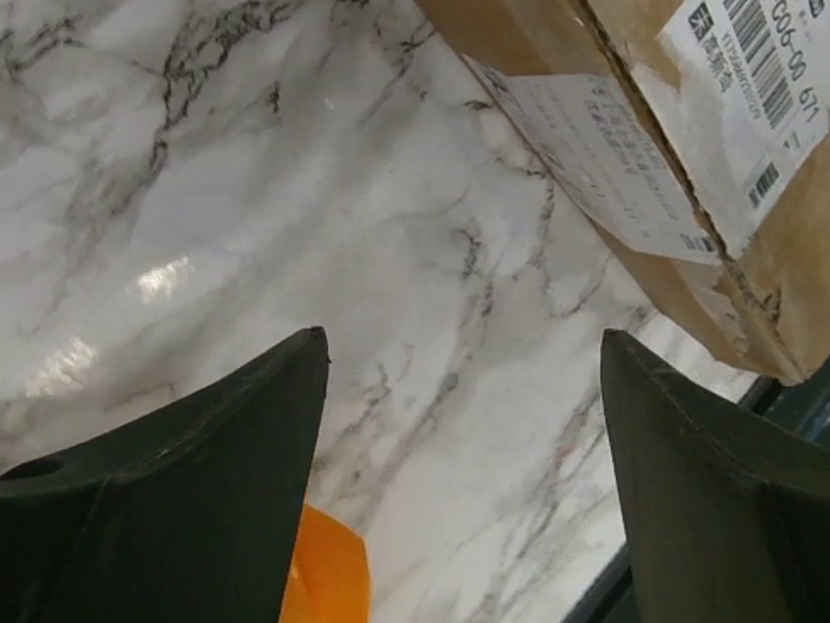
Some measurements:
Hey, is the hand aimed at the white shipping label near (x=574, y=116) to within about 2 centimeters? (yes/no)

no

How far must the jaws travel forward to reach the level of the white shipping label near (x=574, y=116)?

5.3 centimeters

